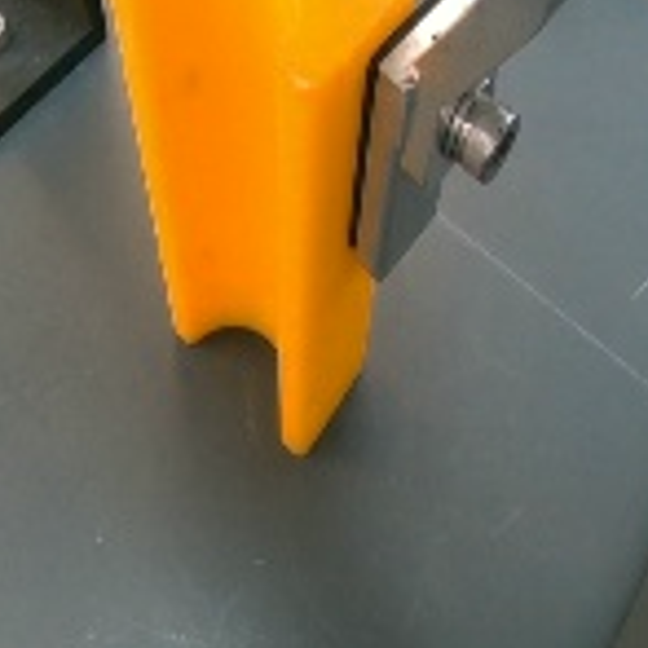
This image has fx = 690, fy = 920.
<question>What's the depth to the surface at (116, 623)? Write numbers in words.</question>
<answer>One hundred sixty-two millimetres.</answer>
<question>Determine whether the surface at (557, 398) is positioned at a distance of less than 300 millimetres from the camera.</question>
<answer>Yes.</answer>
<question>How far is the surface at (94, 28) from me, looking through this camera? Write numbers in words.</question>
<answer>Two hundred thirty-two millimetres.</answer>
